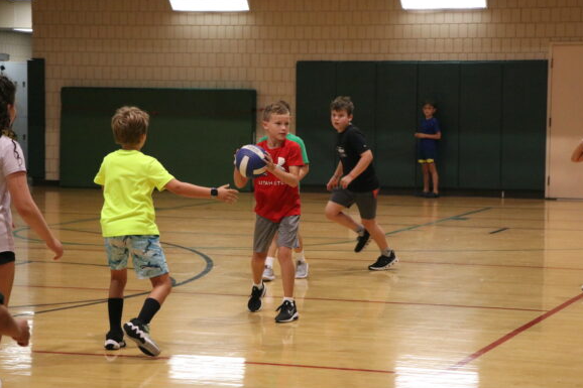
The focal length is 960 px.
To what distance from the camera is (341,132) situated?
8.88 m

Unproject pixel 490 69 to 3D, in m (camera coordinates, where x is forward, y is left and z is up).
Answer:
(17.38, -3.59, 2.25)

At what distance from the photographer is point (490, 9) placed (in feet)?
56.8

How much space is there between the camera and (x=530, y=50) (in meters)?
17.3

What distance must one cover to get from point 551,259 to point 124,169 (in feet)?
18.3

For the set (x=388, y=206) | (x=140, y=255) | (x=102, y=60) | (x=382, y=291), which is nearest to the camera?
(x=140, y=255)

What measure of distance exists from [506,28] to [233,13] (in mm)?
5158

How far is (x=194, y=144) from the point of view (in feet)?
61.4

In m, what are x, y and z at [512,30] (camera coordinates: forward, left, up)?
(17.32, -3.98, 2.93)

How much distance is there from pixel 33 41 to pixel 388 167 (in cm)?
760

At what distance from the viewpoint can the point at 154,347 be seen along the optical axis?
555 cm

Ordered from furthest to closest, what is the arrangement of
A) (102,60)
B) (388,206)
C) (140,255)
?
1. (102,60)
2. (388,206)
3. (140,255)

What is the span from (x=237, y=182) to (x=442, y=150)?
463 inches

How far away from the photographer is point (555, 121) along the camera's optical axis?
1735cm

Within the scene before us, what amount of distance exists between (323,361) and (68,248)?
218 inches

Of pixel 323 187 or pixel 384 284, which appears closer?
pixel 384 284

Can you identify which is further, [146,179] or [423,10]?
[423,10]

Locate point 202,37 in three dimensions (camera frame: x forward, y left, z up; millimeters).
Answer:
(18771, 1733, 3035)

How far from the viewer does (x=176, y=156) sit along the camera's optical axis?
18.8 m

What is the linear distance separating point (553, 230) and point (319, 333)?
22.8 ft

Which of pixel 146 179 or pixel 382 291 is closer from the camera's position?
pixel 146 179

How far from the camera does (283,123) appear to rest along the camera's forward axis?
22.1 ft

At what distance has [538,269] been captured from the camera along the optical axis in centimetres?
911
